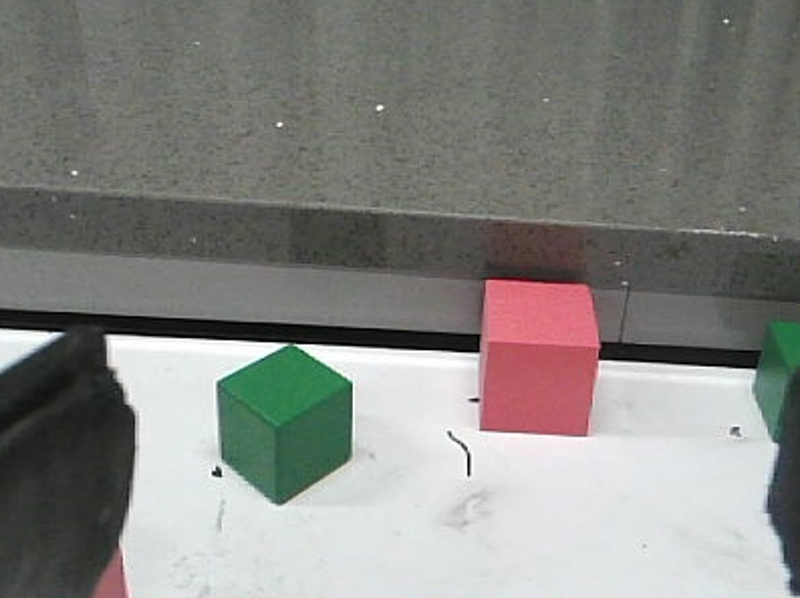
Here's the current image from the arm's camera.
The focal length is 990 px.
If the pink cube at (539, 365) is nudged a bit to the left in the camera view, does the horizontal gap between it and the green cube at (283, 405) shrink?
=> yes
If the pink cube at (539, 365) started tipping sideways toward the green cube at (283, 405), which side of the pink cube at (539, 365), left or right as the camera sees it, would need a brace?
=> left
